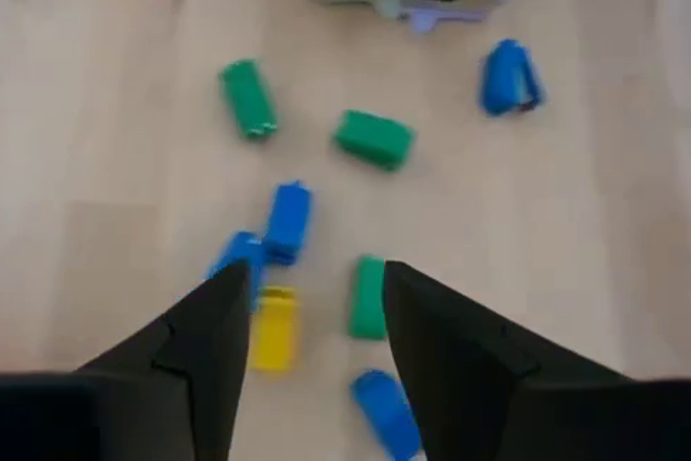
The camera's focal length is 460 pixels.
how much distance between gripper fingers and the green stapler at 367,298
11.0 cm

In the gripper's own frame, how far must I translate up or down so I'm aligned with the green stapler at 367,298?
down: 5.9 cm

